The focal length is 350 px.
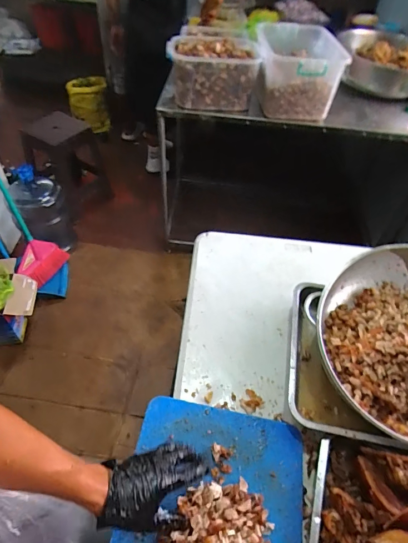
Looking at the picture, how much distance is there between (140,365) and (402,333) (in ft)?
3.412

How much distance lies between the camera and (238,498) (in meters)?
0.576

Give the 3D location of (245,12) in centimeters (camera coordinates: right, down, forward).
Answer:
(23.1, -144.8, 194.7)

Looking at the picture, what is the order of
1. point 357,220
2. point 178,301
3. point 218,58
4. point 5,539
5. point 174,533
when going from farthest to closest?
point 357,220, point 178,301, point 218,58, point 174,533, point 5,539

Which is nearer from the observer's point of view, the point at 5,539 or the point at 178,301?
the point at 5,539

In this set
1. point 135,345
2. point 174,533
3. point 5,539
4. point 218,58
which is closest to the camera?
point 5,539

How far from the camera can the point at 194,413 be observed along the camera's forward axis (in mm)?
665

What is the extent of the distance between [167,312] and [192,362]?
31.35 inches

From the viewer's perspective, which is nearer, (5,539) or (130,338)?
(5,539)

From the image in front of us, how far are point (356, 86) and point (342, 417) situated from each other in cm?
128.1

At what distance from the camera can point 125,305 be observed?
66.20 inches

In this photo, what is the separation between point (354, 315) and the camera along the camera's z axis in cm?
75.6

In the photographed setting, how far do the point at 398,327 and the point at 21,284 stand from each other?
139.1cm

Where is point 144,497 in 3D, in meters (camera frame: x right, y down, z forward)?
(-0.080, 0.308, 0.474)

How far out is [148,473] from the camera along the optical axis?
0.497 meters

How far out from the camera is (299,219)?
1866 mm

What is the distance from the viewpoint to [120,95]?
93.69 inches

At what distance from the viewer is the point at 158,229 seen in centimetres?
203.8

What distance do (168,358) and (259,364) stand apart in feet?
2.459

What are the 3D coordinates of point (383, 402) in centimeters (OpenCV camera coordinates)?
(33.8, 24.8, 65.8)

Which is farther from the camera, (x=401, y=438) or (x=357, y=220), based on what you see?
(x=357, y=220)

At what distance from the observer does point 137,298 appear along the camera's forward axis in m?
1.716

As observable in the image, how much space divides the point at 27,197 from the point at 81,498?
1.478 meters
